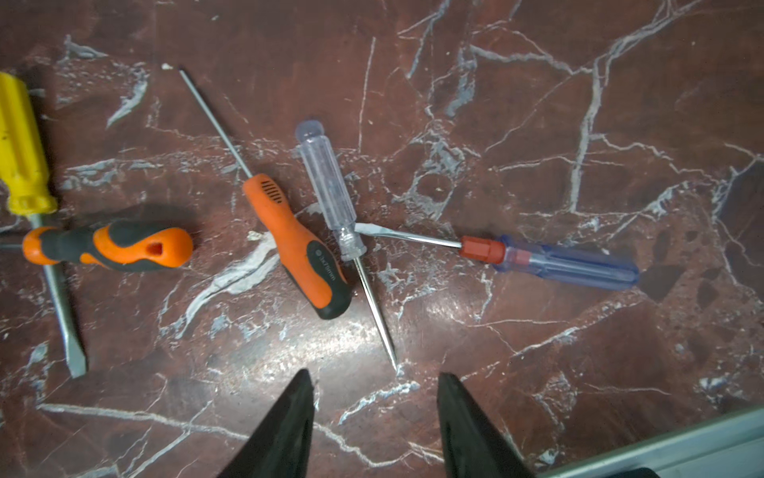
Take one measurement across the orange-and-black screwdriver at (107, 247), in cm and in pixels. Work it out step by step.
Actual size: about 2.1 cm
Edges: (107, 225), (107, 267)
Size in pixels = 267 - 225 = 42 px
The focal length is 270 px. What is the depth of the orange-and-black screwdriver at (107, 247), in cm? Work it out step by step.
Depth = focal length * actual size / size in pixels = 270 * 2.1 / 42 = 13.5 cm
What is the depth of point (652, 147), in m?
0.163
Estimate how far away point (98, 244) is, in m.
0.138
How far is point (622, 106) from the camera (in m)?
0.161
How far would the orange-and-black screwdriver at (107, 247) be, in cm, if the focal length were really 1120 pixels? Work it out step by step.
Depth = focal length * actual size / size in pixels = 1120 * 2.1 / 42 = 56.0 cm
